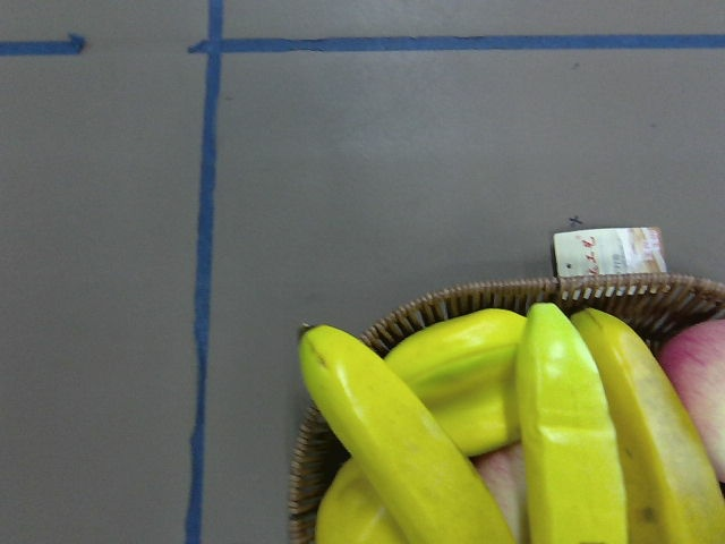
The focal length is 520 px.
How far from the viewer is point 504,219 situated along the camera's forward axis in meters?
0.340

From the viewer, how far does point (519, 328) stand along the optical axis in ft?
0.887

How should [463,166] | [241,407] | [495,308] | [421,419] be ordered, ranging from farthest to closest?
[463,166]
[241,407]
[495,308]
[421,419]

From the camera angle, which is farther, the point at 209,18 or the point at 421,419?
the point at 209,18

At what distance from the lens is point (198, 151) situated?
0.344 metres

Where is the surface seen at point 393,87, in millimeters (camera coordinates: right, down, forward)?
(20, -122, 351)

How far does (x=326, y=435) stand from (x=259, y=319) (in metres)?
0.087

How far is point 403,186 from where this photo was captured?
342mm

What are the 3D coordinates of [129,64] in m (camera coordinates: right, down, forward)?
(-0.158, -0.139, 0.352)

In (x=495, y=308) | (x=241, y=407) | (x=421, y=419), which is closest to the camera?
(x=421, y=419)

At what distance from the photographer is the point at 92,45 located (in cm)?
35.3

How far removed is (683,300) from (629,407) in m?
0.087

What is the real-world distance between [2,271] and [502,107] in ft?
1.121

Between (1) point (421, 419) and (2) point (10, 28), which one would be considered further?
(2) point (10, 28)

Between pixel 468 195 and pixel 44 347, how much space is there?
0.937ft

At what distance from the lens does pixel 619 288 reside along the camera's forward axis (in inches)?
11.48

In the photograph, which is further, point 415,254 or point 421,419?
point 415,254

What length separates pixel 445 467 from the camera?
0.224m

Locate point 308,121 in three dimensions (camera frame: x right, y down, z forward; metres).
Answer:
(-0.037, -0.098, 0.347)

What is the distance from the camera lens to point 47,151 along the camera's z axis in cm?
34.4

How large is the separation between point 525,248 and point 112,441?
0.933 ft

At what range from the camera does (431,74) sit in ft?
1.155

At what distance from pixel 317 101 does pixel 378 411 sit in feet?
0.706
